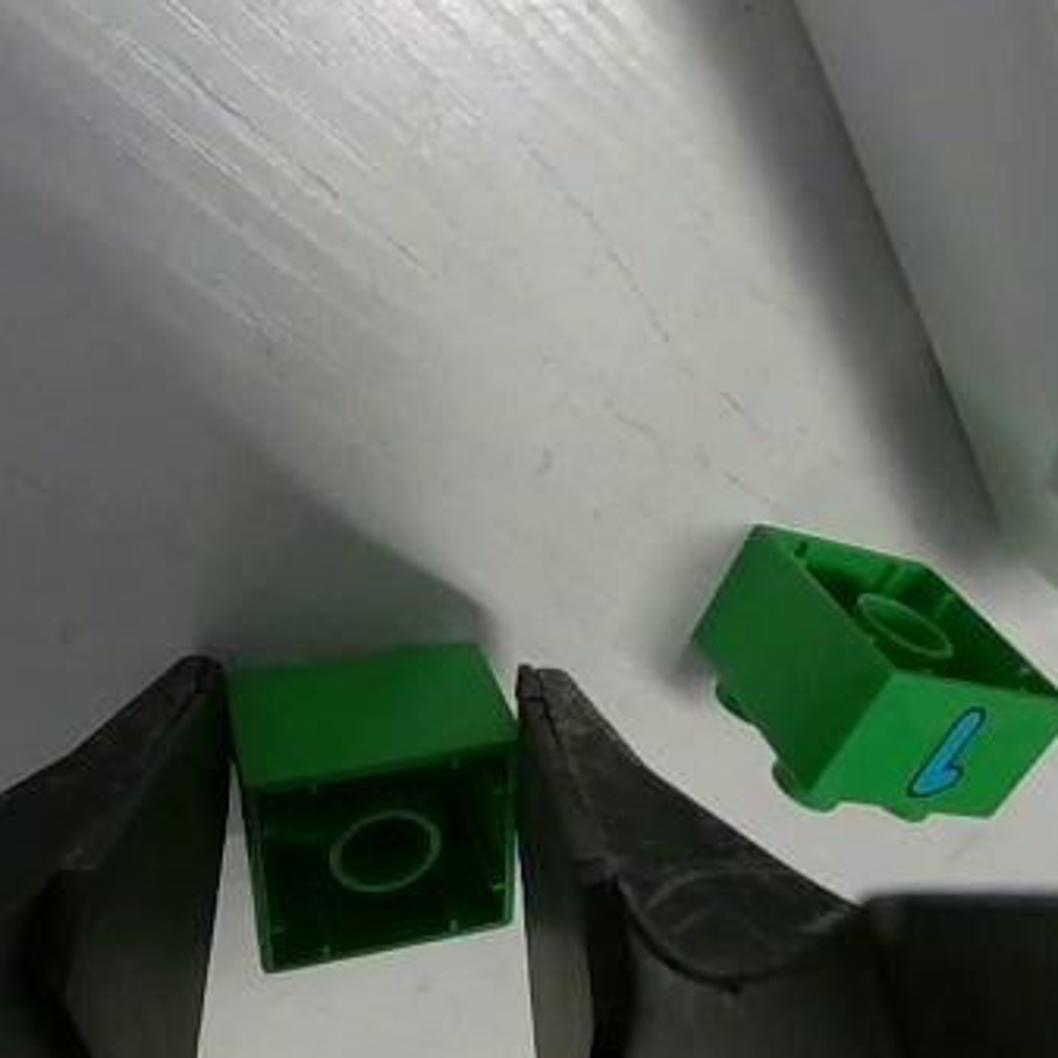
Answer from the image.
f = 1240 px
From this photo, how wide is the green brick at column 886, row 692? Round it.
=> 4 centimeters
